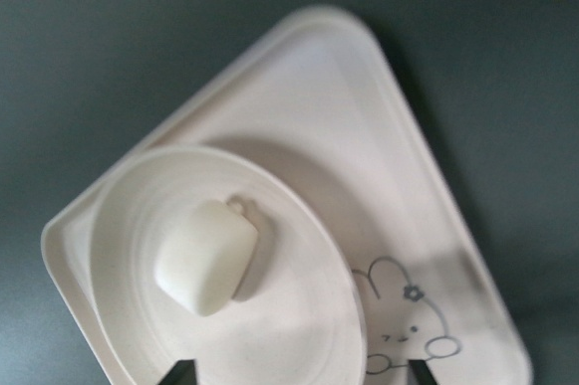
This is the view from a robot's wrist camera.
The bun stays put; if you carried the tray located at (333, 110) there, would you move it right or left across the image?
a. left b. right
Answer:
a. left
Along the camera's axes, how far is it from the tray located at (333, 110) to the plate located at (282, 383) in each of left/right, up/down and forward/back?
a. left by 30 mm / up by 152 mm / forward by 53 mm b. right by 30 mm / down by 152 mm / forward by 53 mm c. right by 30 mm / up by 152 mm / forward by 53 mm d. left by 30 mm / down by 152 mm / forward by 53 mm
Answer:
d. left by 30 mm / down by 152 mm / forward by 53 mm
Is the width of the bun over 30 mm?
a. No b. Yes
Answer:
b. Yes
Relative to the bun, is the tray located at (333, 110) up or down in the image?
a. up b. down
Answer:
a. up
